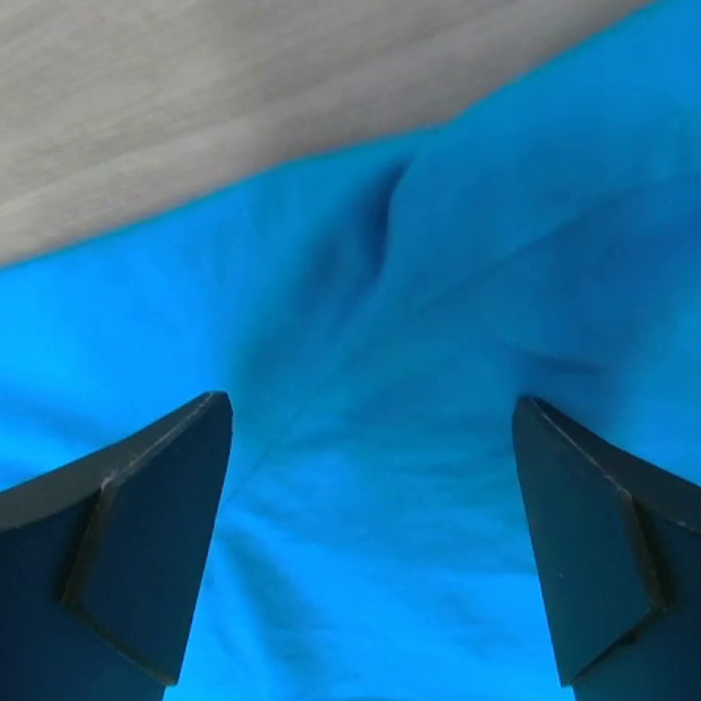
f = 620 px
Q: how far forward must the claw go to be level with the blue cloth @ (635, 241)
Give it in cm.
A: 2.0 cm.
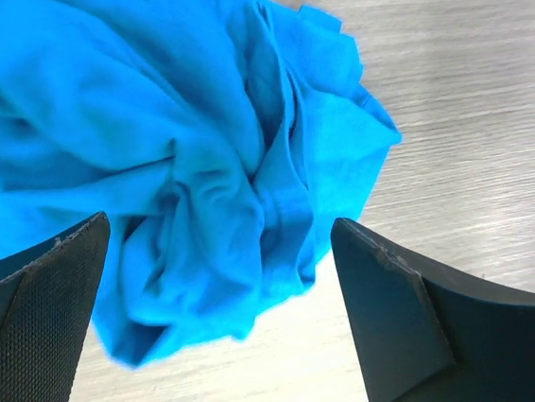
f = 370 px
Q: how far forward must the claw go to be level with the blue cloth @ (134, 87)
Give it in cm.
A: 3.8 cm.
